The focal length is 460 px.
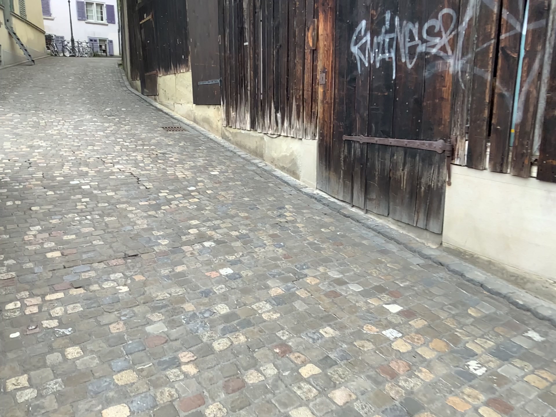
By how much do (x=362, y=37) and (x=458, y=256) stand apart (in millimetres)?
2061

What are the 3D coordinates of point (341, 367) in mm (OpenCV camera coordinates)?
(324, 758, 2215)

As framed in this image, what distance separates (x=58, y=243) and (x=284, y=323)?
6.36 ft

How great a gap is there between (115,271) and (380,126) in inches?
96.2

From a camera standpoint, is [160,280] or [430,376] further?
[160,280]

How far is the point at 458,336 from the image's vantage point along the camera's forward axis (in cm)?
248

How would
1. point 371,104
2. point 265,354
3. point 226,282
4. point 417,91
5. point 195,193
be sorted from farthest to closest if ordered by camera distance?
point 195,193
point 371,104
point 417,91
point 226,282
point 265,354

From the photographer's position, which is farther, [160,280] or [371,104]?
[371,104]

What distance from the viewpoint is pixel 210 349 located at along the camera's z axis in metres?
2.31

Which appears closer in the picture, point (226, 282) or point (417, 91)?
point (226, 282)

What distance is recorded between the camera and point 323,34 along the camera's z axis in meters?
4.63

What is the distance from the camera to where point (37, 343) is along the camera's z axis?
7.53 ft

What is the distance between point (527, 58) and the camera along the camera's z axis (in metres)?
2.69

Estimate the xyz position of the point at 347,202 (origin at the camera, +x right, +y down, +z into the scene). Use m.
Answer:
(0.74, -0.07, 4.63)

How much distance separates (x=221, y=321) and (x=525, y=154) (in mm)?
2054

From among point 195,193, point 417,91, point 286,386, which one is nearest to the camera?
point 286,386

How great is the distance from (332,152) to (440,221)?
1.54m

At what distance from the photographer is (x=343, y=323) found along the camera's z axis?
8.46ft

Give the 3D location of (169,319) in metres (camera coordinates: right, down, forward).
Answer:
(-0.57, 0.61, 2.56)

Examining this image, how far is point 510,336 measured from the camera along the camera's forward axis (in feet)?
8.20

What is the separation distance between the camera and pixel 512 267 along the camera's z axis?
2.99 m

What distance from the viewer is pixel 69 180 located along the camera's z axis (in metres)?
5.00

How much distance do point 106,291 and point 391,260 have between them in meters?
1.98
